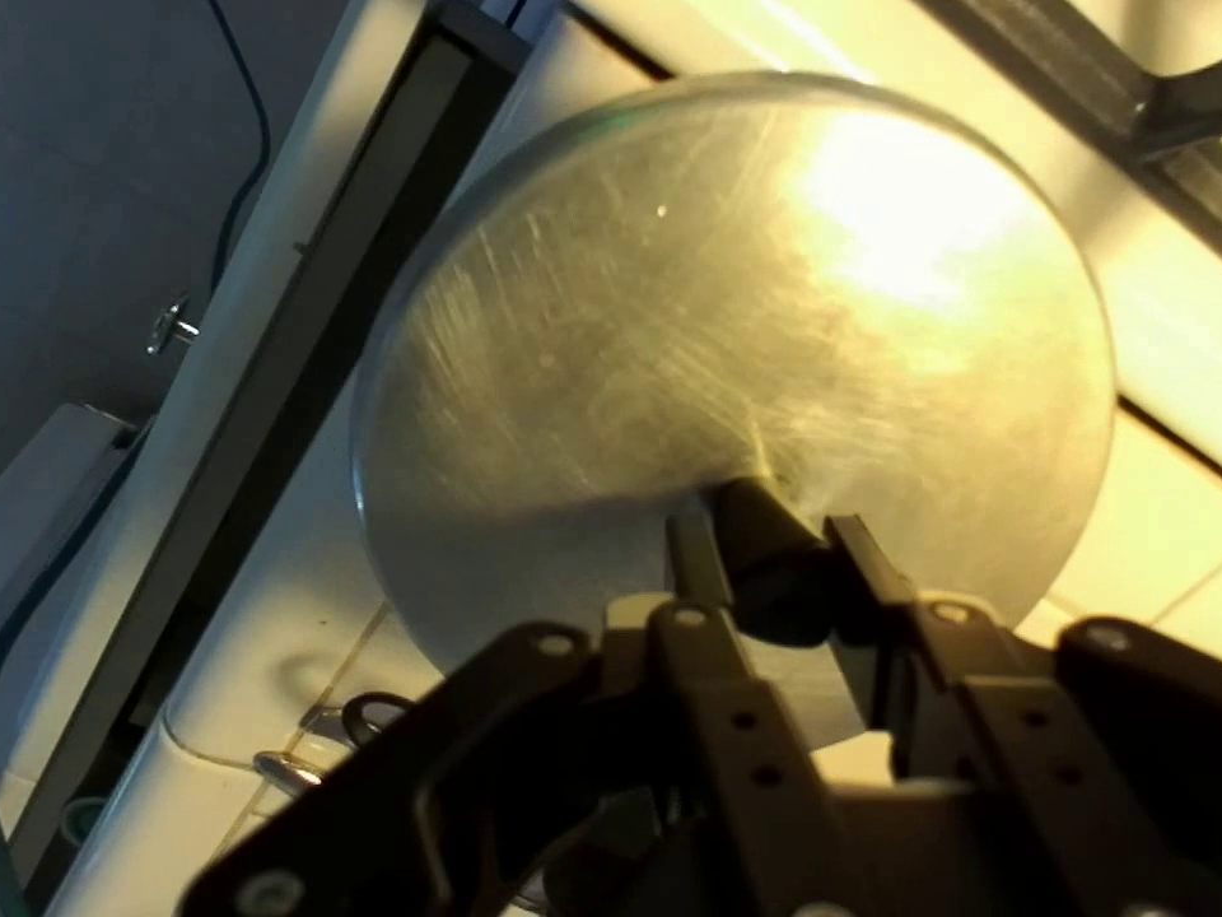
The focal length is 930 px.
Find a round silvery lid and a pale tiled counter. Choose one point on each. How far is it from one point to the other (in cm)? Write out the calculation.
Round silvery lid: at (732, 371), depth ≈ 17.0 cm
Pale tiled counter: at (1171, 535), depth ≈ 29.6 cm
Gap in the image plane ≈ 16.1 cm
Depth gap = 29.6 - 17.0 = 12.6 cm
Straight-line distance = sqrt(gap in the image plane^2 + depth gap^2) = sqrt(16.1^2 + 12.6^2) = 20.4 cm
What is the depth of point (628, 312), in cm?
16.3
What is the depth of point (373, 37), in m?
0.25
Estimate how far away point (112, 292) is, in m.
1.19
